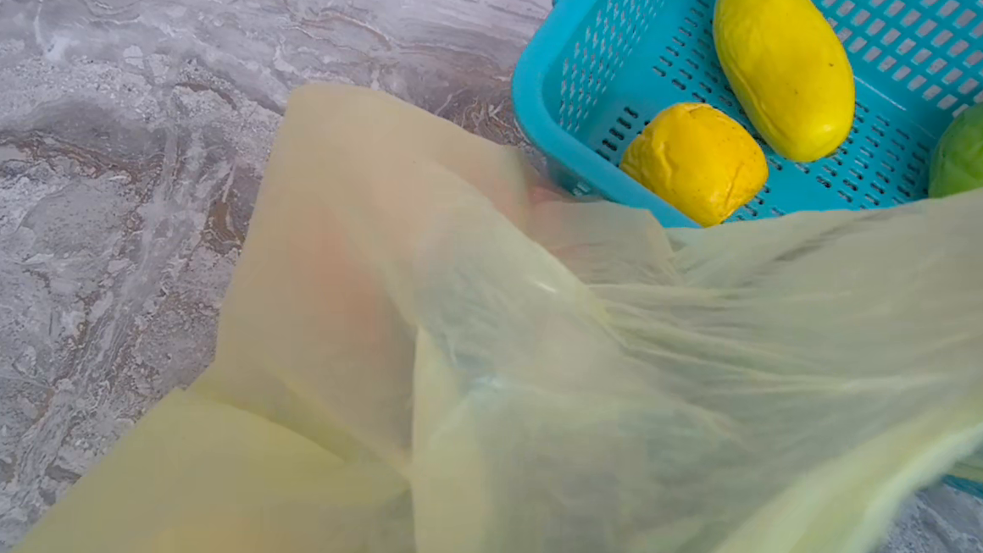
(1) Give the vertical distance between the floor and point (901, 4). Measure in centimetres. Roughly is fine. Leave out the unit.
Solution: 5
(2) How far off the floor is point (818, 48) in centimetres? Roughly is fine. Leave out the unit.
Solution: 6
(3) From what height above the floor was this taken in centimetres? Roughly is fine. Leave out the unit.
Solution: 32
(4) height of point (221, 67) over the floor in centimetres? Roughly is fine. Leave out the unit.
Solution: 0
